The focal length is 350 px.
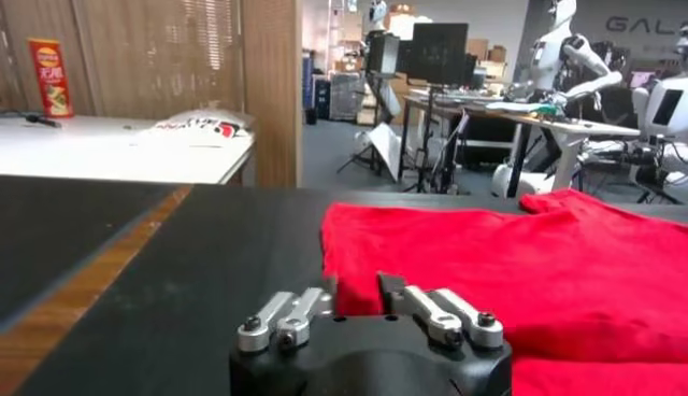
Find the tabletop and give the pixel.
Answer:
(192, 258)

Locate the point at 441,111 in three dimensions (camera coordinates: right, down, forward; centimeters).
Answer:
(61.5, -55.8, 224.6)

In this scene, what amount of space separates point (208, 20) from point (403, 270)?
117.0cm

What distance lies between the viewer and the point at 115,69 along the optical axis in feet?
3.760

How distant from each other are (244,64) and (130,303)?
111.5 centimetres

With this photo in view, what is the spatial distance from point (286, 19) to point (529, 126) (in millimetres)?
1847

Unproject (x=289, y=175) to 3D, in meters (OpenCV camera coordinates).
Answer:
(-0.158, -0.067, 1.023)

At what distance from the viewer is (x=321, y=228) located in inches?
16.83

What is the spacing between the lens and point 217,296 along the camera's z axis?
11.84 inches

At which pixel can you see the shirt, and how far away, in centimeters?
(516, 269), 35.6 centimeters

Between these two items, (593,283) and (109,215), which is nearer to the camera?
(593,283)

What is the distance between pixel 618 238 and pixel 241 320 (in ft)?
1.491

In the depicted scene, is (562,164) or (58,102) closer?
(58,102)

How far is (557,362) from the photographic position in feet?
0.803

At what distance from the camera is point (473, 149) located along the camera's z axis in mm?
3895

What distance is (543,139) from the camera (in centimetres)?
306.2

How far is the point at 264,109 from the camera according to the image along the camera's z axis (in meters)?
1.106

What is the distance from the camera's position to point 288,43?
0.897m
